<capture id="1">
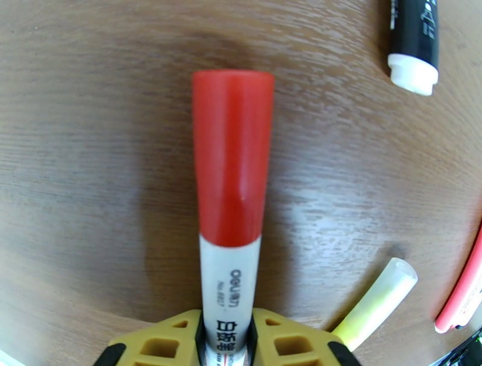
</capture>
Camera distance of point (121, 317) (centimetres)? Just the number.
8.8
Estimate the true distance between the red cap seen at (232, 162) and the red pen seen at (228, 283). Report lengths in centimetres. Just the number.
3.2
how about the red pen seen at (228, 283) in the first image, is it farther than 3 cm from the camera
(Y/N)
Y
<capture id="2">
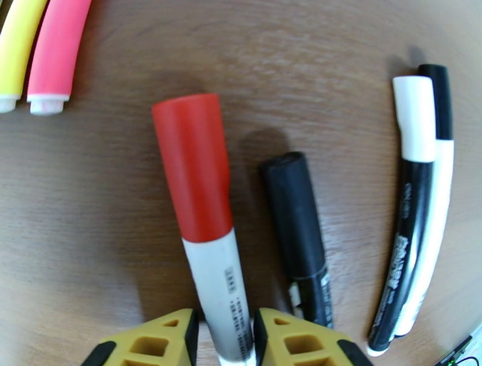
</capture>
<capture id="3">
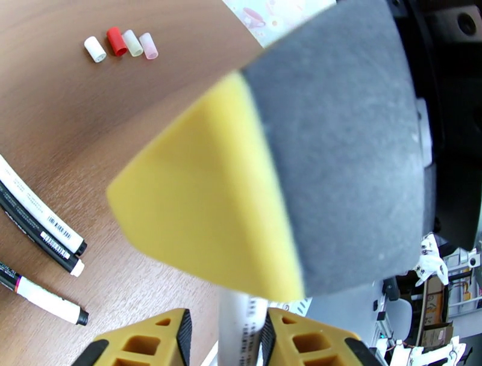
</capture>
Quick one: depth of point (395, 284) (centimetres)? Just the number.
60.6
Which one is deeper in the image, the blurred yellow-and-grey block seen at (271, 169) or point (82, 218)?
point (82, 218)
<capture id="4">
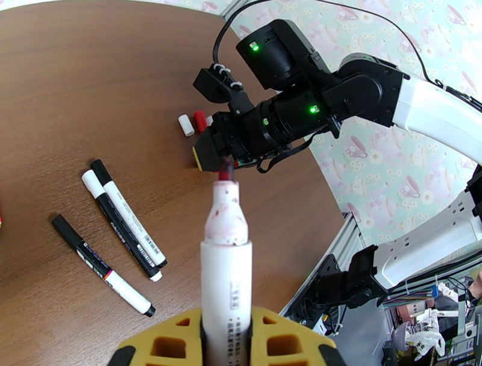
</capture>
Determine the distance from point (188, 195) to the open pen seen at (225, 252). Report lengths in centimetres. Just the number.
27.9
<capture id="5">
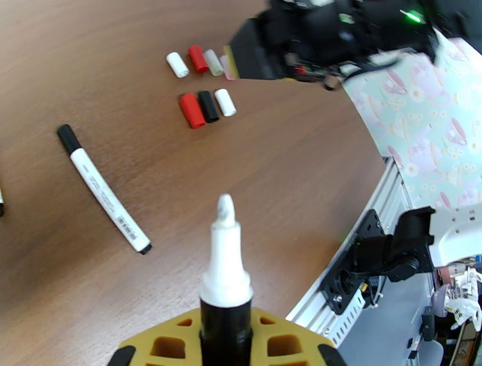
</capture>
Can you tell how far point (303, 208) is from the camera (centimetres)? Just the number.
32.5
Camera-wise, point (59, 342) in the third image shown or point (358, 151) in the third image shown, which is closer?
point (358, 151) in the third image shown
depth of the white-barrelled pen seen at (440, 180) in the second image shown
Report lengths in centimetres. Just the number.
7.5
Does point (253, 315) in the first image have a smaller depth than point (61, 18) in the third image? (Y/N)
Y
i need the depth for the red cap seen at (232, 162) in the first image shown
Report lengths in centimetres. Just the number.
4.9
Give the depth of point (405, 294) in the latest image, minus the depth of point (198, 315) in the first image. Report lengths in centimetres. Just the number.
35.5
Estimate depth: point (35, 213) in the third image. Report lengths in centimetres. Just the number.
14.9
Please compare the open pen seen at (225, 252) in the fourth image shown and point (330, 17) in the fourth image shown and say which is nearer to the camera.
open pen seen at (225, 252) in the fourth image shown
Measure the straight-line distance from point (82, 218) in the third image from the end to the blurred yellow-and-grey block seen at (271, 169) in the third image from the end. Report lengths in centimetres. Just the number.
20.5
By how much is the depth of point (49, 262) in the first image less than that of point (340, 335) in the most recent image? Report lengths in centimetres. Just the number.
23.5
